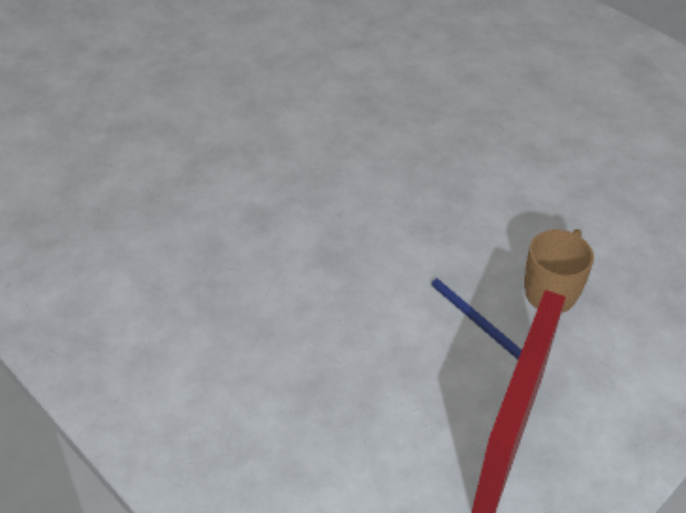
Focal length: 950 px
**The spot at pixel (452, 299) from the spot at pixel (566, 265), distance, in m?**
0.151 m

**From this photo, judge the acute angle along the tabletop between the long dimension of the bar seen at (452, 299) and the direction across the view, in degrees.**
50 deg

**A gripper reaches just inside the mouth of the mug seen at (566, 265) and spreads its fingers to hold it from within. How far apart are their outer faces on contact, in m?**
0.069 m

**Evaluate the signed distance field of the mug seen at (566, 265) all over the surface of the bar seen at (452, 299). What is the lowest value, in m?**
0.062 m

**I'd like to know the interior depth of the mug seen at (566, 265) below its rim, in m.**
0.072 m

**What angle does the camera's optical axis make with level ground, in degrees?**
48 deg

